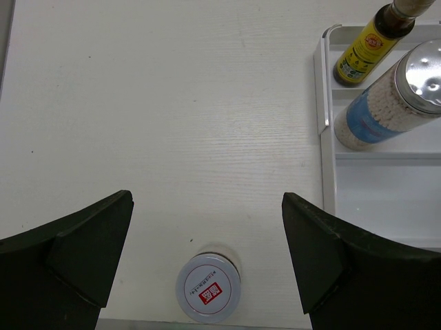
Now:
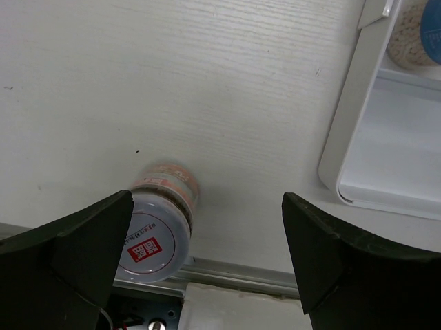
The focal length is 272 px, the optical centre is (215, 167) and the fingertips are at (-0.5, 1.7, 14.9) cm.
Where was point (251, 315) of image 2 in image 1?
out of view
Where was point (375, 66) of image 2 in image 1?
[332, 153]
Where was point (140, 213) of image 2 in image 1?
[203, 264]
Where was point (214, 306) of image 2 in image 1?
out of view
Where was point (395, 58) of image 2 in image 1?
[347, 145]
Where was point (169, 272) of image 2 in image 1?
[229, 312]
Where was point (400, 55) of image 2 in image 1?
[348, 143]
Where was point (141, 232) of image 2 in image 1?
[206, 279]
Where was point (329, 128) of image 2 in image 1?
[322, 197]
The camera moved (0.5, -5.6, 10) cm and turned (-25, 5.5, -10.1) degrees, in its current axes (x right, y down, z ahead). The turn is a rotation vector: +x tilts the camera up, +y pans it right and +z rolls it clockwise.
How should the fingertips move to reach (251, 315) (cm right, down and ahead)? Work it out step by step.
In image 1: out of view, so can't triangulate
Depth: about 30.0 cm
Right of the camera: about 4.1 cm
Down from the camera: about 16.6 cm
From the fingertips = (right, down, depth) - fingertips = (4.1, 16.6, 30.0) - (-0.5, 1.7, 14.9) = (4.6, 14.9, 15.1) cm
Between the fingers? no
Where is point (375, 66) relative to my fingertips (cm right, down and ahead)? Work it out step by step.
In image 1: (332, 153)
Lens distortion: small
Corrected for the turn = (332, 153) rotated by (25, -5.5, 10.1) degrees = (324, 48)
Disparity in x = 324 - 375 = -51 px
Pixels from centre = 324 - 215 = 109 px
Depth = (focal length * move right - pixels from centre * move ahead) / disparity = (272 * 0.5 - 109 * 10) / (-51) = (136 - 1090) / (-51) = -954 / (-51) = 18.7 cm
Right of the camera: about 11.2 cm
Down from the camera: about -7.1 cm
From the fingertips = (right, down, depth) - fingertips = (11.2, -7.1, 18.7) - (-0.5, 1.7, 14.9) = (11.7, -8.8, 3.8) cm
Between the fingers? no
